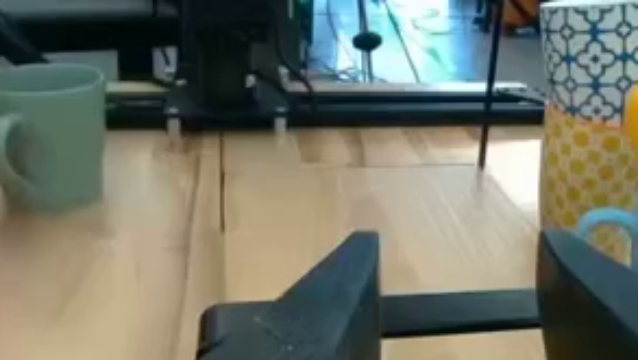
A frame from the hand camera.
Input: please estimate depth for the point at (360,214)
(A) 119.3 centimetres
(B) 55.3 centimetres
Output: B
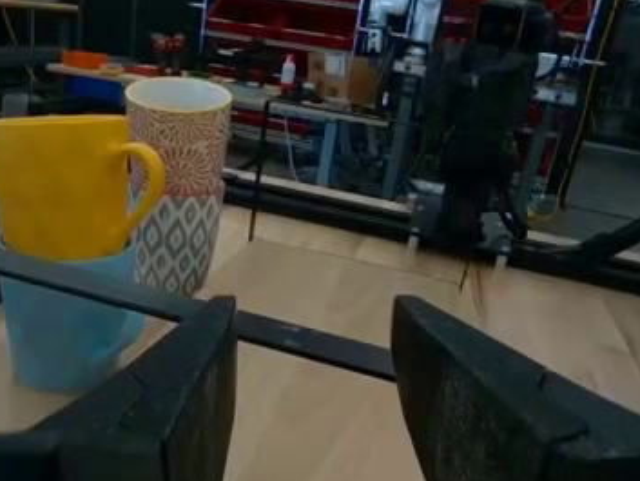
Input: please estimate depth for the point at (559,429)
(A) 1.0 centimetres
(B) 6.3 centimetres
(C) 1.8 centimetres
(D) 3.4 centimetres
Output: B
